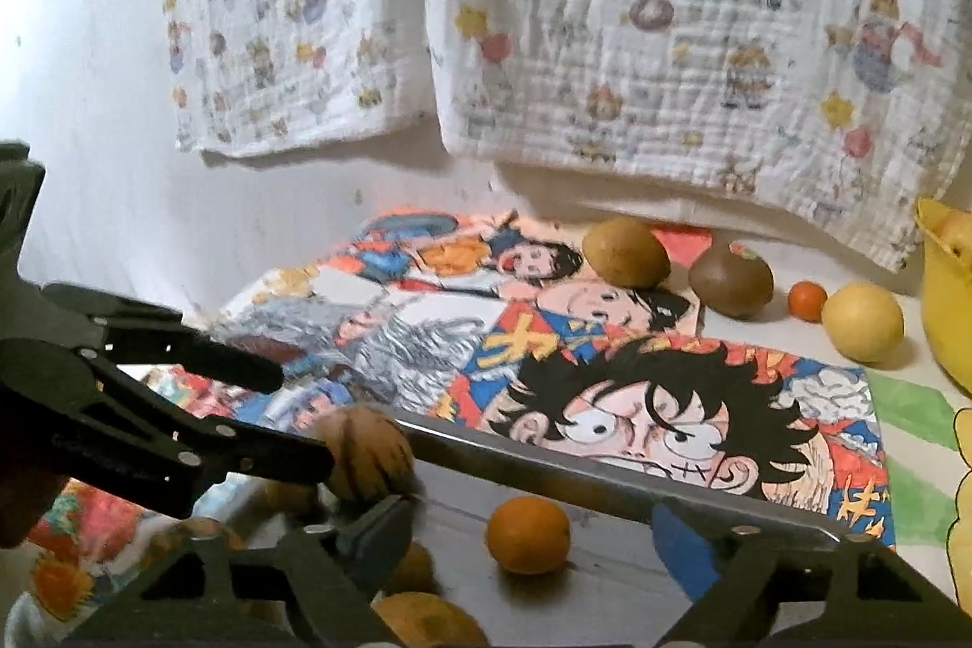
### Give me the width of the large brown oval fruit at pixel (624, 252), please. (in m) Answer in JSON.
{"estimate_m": 0.055}

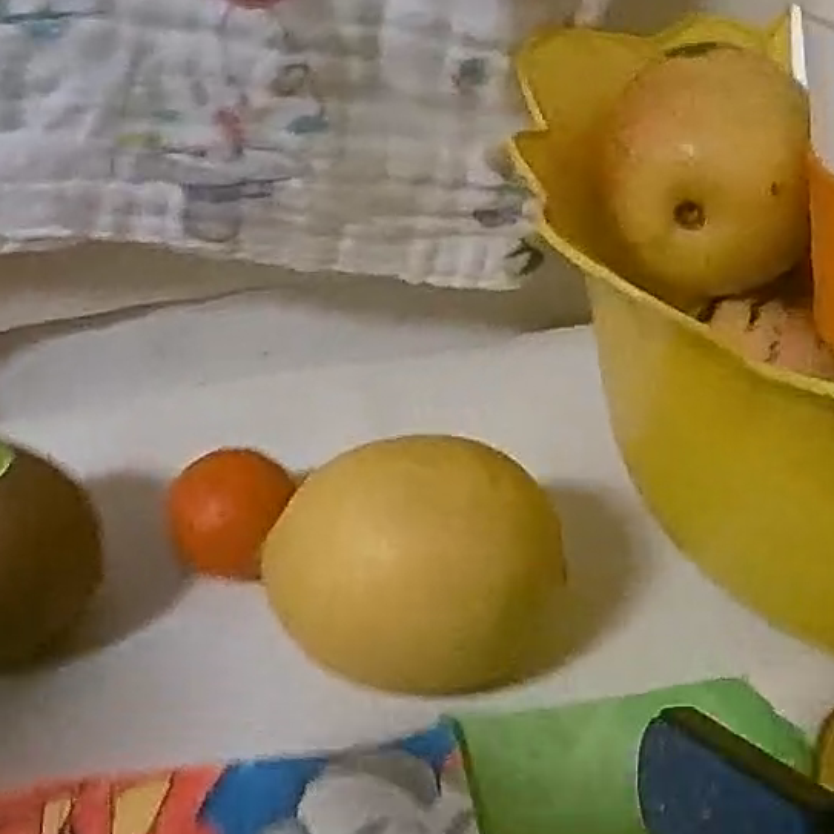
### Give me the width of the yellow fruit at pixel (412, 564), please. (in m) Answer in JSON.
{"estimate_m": 0.064}

